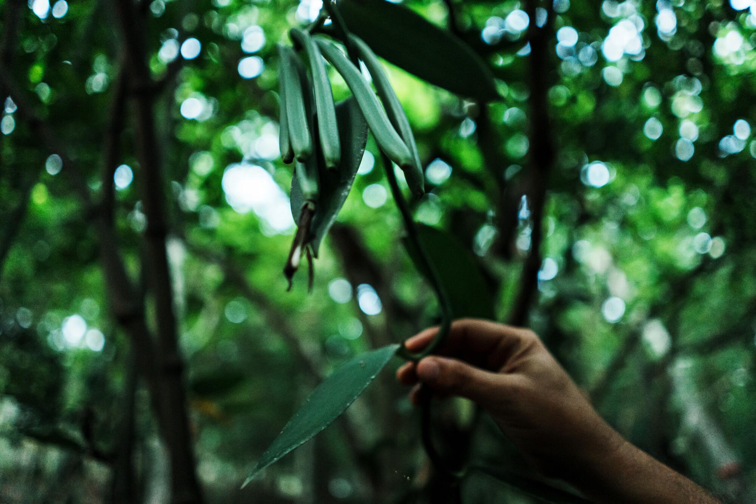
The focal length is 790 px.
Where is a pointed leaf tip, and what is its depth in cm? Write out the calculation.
Position in the image: (325, 405)
Opposite edges: (242, 485), (397, 344)
Apparent span = √((397 − 242)² + (485 − 344)²) = 210 px
Real span ≈ 16.7 cm
Depth = focal length × real span ÷ apparent span = 790 × 16.7 ÷ 210 = 62.8 cm
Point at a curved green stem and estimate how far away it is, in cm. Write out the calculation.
Position in the image: (423, 264)
Opposite edges: (382, 152), (437, 347)
Apparent span = √((437 − 382)² + (347 − 152)²) = 203 px
Real span ≈ 18.1 cm
Depth = focal length × real span ÷ apparent span = 790 × 18.1 ÷ 203 = 70.4 cm
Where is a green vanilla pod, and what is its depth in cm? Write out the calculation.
Position in the image: (392, 113)
Opposite edges: (354, 35), (424, 192)
Apparent span = √((424 − 354)² + (192 − 35)²) = 172 px
Real span ≈ 13.6 cm
Depth = focal length × real span ÷ apparent span = 790 × 13.6 ÷ 172 = 62.5 cm
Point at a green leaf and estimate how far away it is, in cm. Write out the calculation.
Position in the image: (338, 176)
Opposite edges: (312, 252), (356, 101)
Apparent span = √((356 − 312)² + (252 − 101)²) = 157 px
Real span ≈ 11.0 cm
Depth = focal length × real span ÷ apparent span = 790 × 11.0 ÷ 157 = 55.4 cm
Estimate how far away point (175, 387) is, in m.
1.00
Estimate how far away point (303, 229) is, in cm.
52.2
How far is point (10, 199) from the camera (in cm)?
92.3
